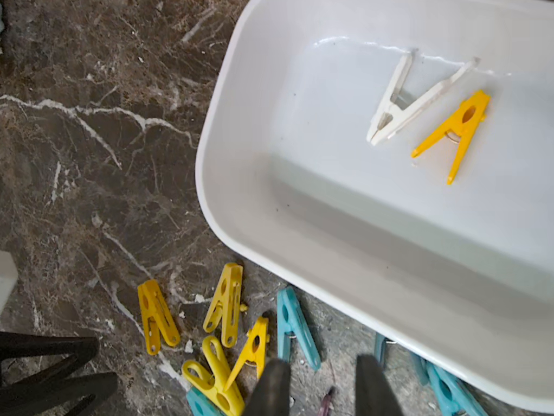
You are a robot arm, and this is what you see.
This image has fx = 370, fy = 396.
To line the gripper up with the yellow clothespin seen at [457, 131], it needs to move 82 mm to the right.
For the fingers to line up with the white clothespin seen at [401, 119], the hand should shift 50 mm to the right.
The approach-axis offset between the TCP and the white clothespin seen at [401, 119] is 159 mm.
